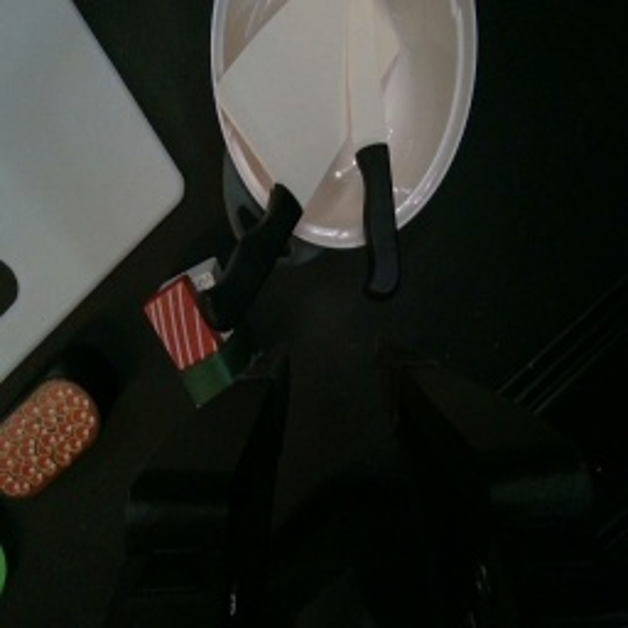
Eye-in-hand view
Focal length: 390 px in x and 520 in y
Tell me the distance between the camera and point (104, 295). Use inches. Digits only. 8.3
Estimate the camera's range to point (420, 312). Use inches. Digits only. 10.5
Please tell me the depth of point (163, 118) as seen from the camera. Use inches. Digits only. 7.7
Find the real distance, not the image one, between point (420, 312) and point (104, 295). Use inches. Digits only. 7.8
How far from the camera would you say point (150, 155) is, in inches? Digits only. 7.8
